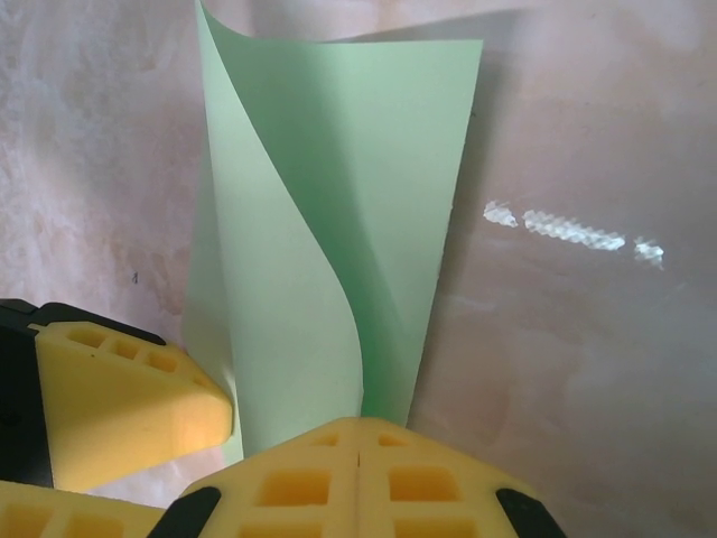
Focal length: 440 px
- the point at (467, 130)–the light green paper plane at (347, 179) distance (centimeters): 3
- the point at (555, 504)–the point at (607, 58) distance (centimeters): 8
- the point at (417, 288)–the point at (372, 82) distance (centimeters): 4
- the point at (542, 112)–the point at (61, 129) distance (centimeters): 22
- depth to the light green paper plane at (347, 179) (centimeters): 10
